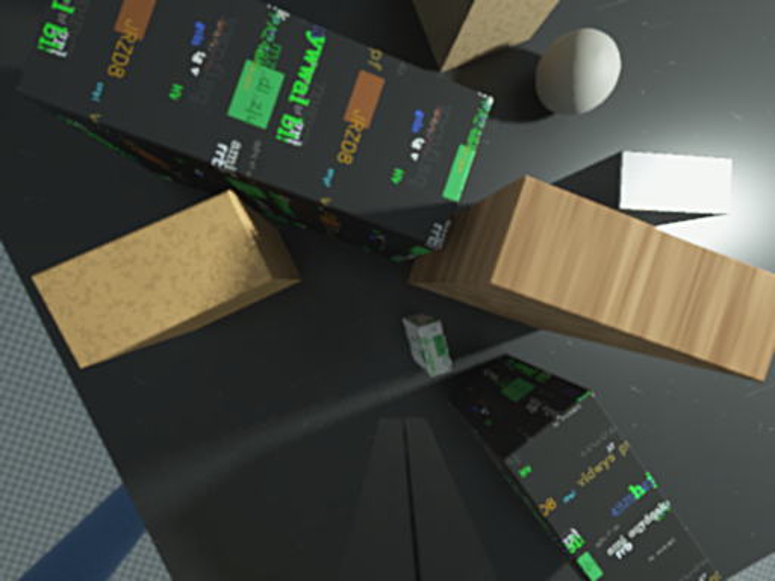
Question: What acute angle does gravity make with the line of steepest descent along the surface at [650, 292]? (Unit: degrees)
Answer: 90°

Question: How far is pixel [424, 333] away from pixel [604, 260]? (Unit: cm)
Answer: 12.7 centimetres

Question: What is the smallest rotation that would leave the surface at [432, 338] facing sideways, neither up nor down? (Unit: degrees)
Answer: 89°

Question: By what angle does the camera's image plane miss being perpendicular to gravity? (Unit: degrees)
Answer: 7°

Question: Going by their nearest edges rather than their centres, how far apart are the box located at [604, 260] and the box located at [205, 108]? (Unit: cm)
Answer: 1.1 centimetres

